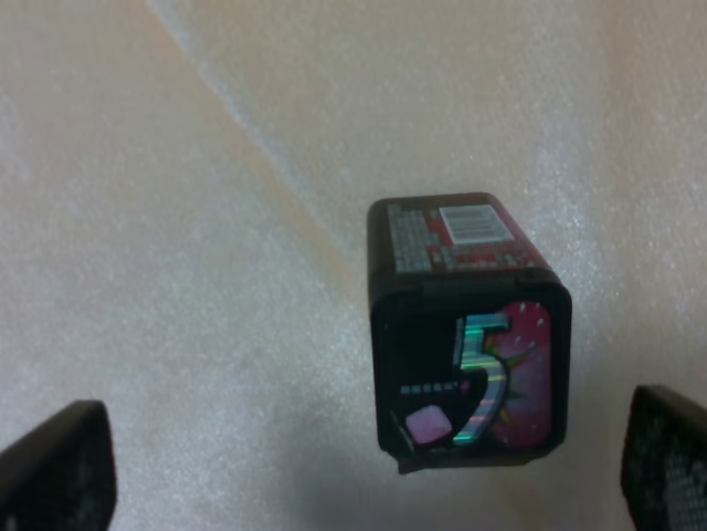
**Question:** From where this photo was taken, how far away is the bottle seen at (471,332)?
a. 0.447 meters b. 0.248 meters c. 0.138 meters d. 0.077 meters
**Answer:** c.

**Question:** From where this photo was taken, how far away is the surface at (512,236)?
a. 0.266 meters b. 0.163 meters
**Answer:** b.

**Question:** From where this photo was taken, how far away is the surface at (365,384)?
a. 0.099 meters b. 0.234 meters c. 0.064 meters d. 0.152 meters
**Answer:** b.

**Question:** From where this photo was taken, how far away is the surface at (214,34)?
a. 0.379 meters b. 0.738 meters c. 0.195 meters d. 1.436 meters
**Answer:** c.

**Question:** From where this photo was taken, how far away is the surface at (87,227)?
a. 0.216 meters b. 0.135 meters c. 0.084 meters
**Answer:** a.

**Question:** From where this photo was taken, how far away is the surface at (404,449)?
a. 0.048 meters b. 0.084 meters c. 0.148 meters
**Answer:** c.

